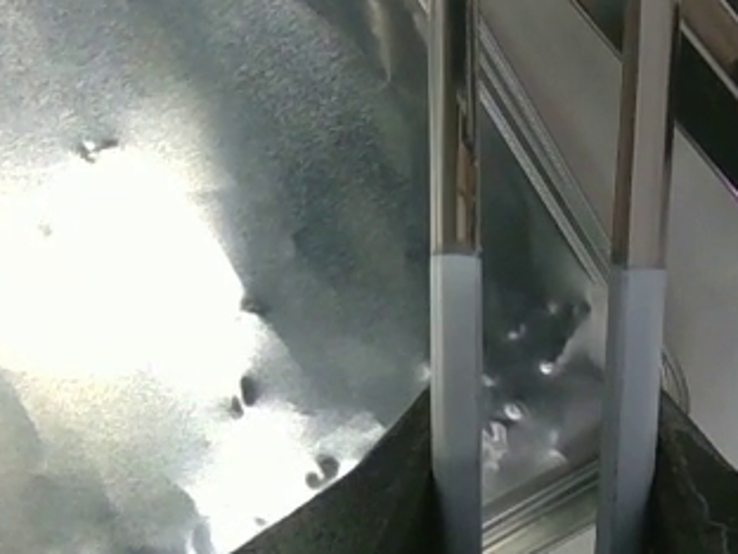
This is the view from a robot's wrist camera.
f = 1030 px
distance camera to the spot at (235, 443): 7.7 inches
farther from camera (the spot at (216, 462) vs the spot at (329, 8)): The spot at (216, 462)
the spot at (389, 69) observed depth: 6.7 inches
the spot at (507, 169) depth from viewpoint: 6.9 inches
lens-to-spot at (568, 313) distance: 7.2 inches
